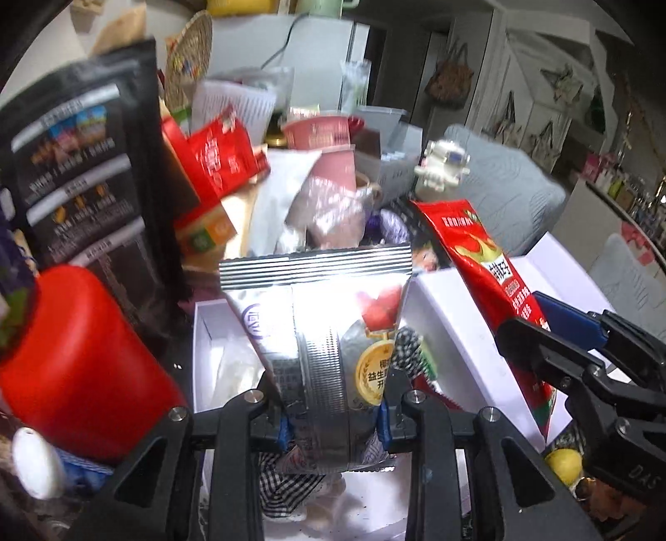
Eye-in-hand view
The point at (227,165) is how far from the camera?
Roughly 25.9 cm
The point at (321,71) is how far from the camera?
Roughly 33.8 cm
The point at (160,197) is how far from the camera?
Roughly 15.3 cm
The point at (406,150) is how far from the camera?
Roughly 52.4 cm
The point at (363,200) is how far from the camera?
Roughly 26.8 cm
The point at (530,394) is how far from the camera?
Roughly 7.7 cm
